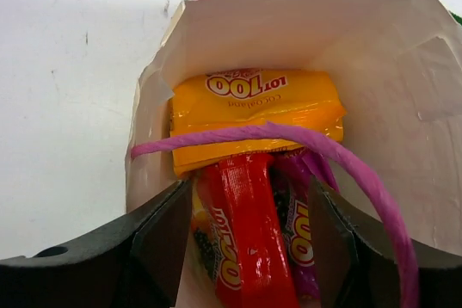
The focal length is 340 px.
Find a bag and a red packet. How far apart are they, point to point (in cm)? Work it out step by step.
Bag: at (408, 56), depth ≈ 21.1 cm
Red packet: at (253, 280), depth ≈ 23.5 cm
Gap across the image ≈ 18.1 cm
Depth gap = 23.5 - 21.1 = 2.4 cm
Total distance = √(gap across the image² + depth gap²) = √(18.1² + 2.4²) = 18.3 cm
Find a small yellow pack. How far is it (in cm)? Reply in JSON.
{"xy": [251, 95], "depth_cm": 26.1}
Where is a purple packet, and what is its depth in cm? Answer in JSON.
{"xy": [292, 168], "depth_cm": 26.3}
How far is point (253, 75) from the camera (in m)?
0.269
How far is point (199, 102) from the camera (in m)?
0.252
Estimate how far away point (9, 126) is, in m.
0.349
